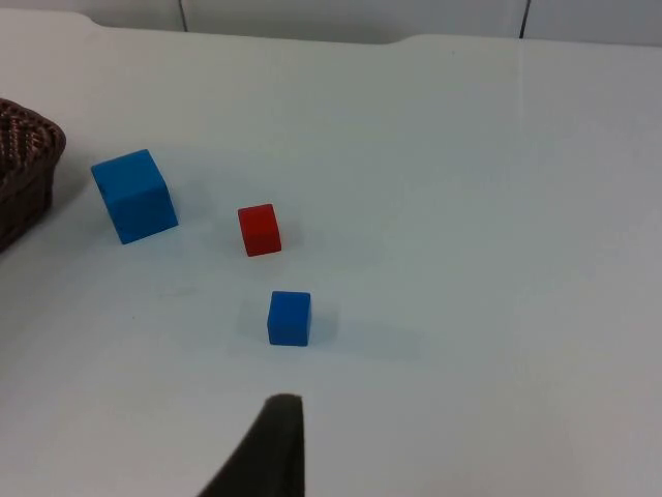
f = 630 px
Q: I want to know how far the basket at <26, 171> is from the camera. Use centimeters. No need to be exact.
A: 49 cm
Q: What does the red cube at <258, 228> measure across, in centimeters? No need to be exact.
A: 3 cm
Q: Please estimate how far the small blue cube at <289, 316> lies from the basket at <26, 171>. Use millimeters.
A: 233 mm
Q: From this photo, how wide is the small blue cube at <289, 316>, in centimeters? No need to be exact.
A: 3 cm
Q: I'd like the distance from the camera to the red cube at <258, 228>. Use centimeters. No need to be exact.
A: 50 cm
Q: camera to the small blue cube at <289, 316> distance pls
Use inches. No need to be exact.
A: 17 in
